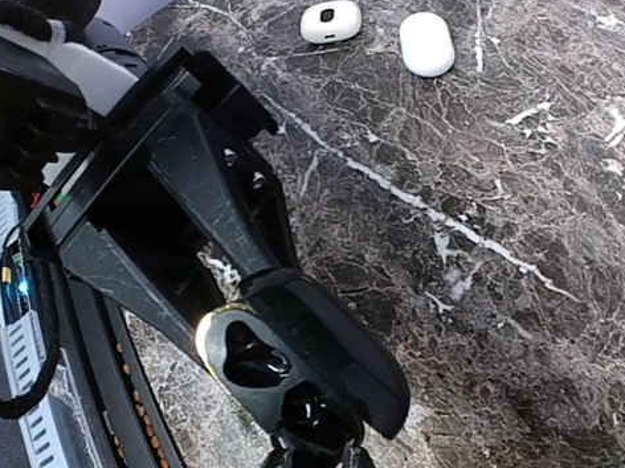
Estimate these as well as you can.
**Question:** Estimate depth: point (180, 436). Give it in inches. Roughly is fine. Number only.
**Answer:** 10

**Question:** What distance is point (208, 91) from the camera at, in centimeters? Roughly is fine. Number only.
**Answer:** 15

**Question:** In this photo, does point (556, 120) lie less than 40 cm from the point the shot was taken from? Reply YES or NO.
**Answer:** YES

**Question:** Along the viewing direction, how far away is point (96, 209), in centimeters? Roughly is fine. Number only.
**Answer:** 14

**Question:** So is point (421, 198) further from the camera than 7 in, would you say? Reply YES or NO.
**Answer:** YES

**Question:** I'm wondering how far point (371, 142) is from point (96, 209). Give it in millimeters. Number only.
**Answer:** 213

